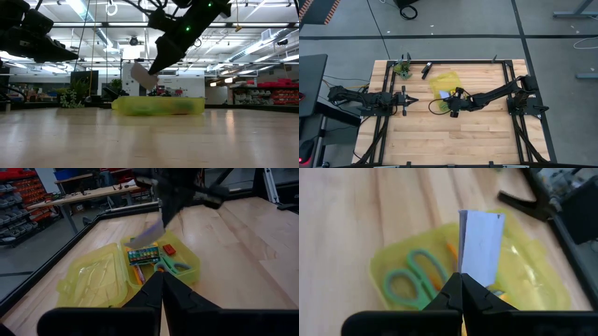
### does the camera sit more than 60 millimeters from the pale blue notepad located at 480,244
yes

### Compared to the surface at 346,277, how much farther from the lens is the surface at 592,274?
178 millimeters

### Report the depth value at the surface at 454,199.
304 millimeters

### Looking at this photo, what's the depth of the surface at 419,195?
274 millimeters

